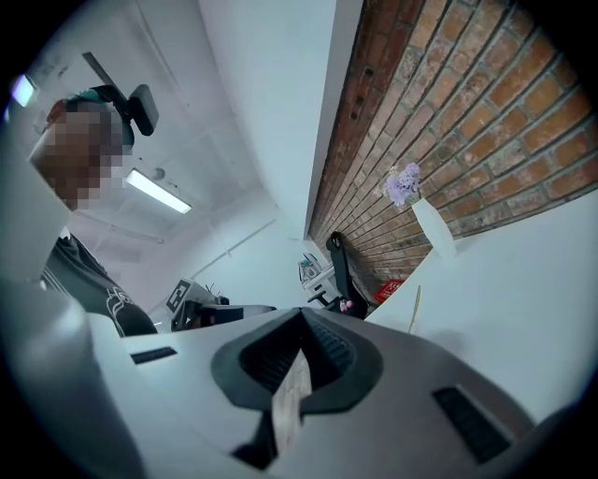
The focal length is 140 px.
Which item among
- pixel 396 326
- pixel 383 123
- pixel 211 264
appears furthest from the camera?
pixel 211 264

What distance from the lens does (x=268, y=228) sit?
2.954 metres

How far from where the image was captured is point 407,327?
0.864ft

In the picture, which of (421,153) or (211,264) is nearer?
(421,153)

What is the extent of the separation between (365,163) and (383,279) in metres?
0.933

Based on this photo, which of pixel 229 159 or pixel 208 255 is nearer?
pixel 229 159

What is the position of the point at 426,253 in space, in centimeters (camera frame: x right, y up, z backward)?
(60.2, -5.7, -54.3)

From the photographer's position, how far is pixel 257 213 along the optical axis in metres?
3.045

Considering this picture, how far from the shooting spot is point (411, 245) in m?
0.617

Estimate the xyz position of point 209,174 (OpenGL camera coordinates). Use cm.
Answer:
(-164.4, 120.8, -216.7)

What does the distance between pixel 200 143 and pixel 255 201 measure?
1684 millimetres

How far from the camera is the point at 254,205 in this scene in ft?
10.158

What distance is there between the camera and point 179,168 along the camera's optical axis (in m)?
1.681

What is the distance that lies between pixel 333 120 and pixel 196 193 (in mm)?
2868

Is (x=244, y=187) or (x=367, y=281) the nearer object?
(x=367, y=281)

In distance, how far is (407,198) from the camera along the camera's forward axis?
345mm

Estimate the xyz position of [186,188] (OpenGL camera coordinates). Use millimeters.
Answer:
(-2082, 960, -2082)

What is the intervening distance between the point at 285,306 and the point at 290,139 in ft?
8.584

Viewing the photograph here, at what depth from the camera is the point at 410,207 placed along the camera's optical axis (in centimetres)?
50.8

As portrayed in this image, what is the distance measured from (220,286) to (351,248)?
269.5 centimetres

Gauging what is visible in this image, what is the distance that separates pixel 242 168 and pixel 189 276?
264.7 centimetres

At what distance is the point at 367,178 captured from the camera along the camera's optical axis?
0.641 meters

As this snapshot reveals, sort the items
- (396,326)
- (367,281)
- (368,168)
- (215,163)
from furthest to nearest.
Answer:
(215,163)
(367,281)
(368,168)
(396,326)
